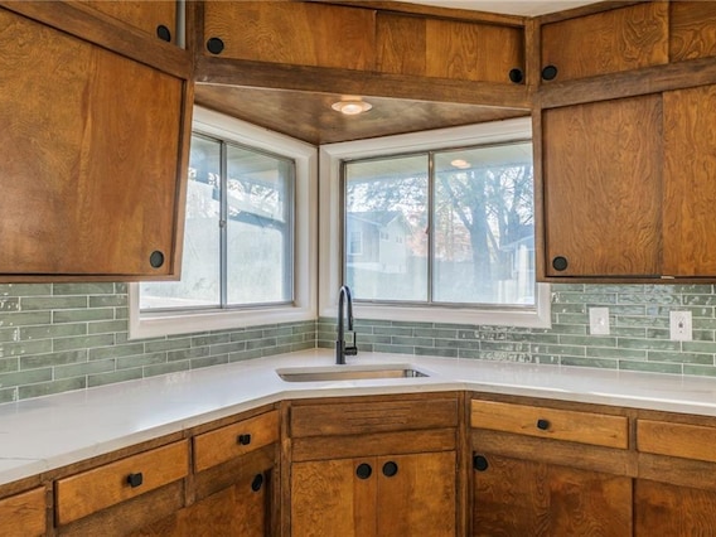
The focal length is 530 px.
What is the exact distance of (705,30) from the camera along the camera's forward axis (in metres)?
2.02

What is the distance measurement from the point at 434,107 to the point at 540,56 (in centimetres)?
50

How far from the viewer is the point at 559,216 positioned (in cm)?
228

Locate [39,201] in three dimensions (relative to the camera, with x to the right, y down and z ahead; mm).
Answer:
(-912, -193, 1514)

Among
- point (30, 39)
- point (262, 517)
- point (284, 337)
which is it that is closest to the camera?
point (30, 39)

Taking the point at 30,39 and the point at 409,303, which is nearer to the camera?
the point at 30,39

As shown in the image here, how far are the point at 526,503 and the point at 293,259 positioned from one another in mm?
1753

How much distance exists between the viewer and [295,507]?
198 cm

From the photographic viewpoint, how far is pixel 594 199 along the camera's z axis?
221 cm

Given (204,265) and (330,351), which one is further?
(330,351)

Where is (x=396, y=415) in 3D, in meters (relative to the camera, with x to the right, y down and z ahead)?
(0.15, 0.57, 2.07)

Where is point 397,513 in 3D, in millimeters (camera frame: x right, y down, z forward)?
(156, 963, 2092)

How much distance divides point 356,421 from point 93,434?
0.94 meters

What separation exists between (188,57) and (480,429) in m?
1.81

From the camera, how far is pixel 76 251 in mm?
1615

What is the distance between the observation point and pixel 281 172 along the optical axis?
3024mm

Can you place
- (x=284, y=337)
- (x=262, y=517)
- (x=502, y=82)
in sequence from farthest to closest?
(x=284, y=337), (x=502, y=82), (x=262, y=517)

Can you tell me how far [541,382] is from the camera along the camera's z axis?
2.13 m

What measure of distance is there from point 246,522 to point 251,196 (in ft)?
5.29

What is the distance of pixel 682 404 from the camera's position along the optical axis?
1814 mm

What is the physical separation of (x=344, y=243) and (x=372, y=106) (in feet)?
3.16

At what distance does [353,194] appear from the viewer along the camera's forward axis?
312cm

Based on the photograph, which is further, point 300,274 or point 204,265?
point 300,274
